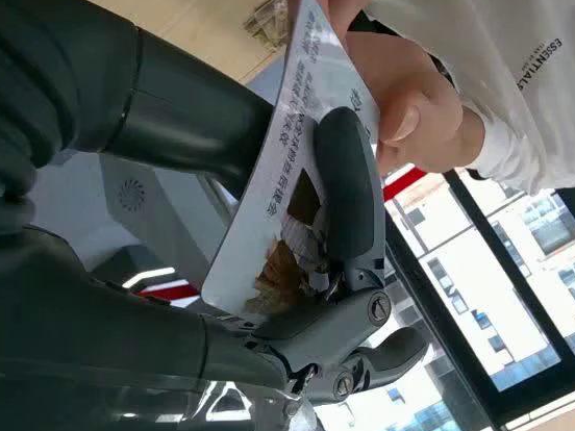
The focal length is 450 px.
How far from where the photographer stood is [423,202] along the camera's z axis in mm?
3135

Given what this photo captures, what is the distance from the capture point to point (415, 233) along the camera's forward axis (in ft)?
10.340

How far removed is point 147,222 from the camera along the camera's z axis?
127.2 cm

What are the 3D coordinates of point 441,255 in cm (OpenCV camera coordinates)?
(109.1, 28.4, 306.6)

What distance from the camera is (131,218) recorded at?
129.1 centimetres

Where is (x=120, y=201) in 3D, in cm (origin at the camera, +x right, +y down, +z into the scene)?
(-45.4, -3.8, 130.5)

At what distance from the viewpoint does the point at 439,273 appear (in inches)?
120.32

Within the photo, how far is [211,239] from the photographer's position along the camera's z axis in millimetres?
1284

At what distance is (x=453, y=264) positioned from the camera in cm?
301.8

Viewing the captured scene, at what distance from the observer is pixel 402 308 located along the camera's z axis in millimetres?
3144

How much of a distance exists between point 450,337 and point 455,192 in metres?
1.006

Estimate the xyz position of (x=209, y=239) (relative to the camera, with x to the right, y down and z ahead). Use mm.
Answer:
(-208, 68, 1271)

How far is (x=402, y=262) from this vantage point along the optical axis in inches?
122.34
